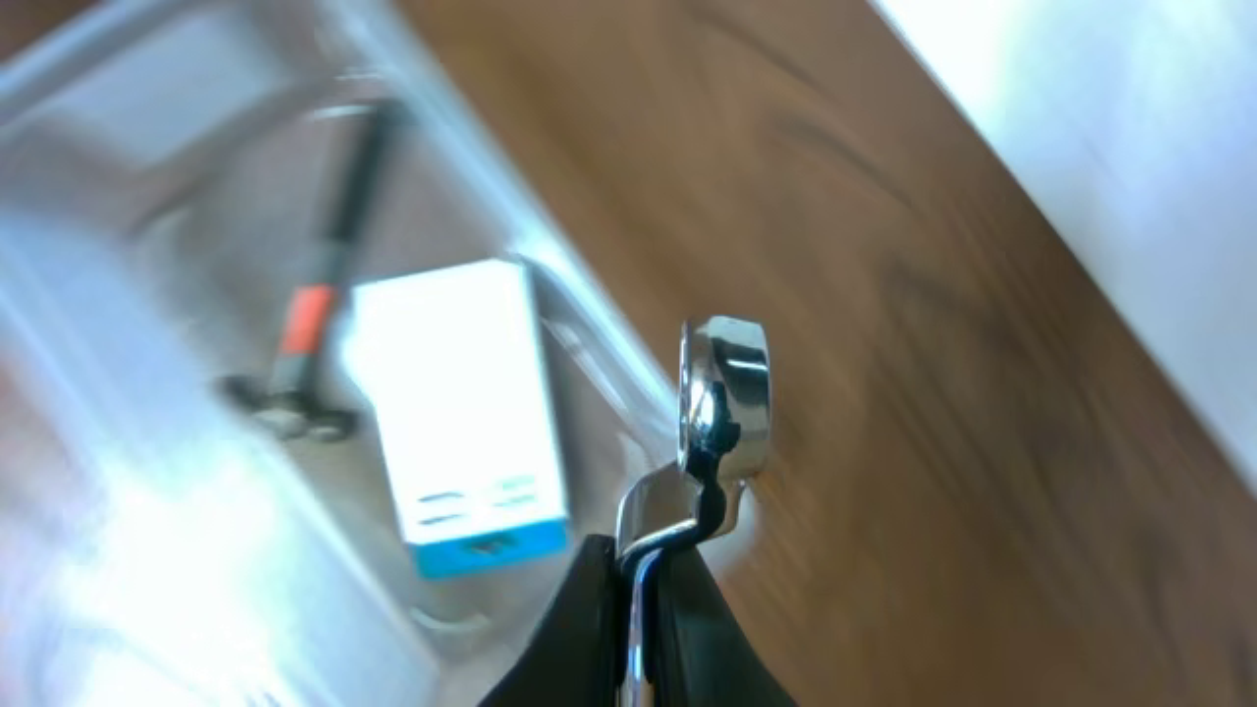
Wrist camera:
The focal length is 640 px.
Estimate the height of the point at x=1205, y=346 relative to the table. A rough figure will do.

about 3 cm

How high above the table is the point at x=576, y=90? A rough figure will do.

about 0 cm

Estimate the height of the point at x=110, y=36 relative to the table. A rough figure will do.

about 10 cm

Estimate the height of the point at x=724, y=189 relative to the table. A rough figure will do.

about 0 cm

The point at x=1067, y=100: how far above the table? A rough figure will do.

about 6 cm

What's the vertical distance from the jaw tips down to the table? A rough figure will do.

about 26 cm

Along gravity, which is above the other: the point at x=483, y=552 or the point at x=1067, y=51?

the point at x=1067, y=51

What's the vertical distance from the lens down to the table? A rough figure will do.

about 36 cm

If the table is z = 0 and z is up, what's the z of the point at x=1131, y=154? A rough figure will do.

about 7 cm

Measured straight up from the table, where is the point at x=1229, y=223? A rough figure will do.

about 9 cm

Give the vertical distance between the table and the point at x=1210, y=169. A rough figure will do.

about 10 cm

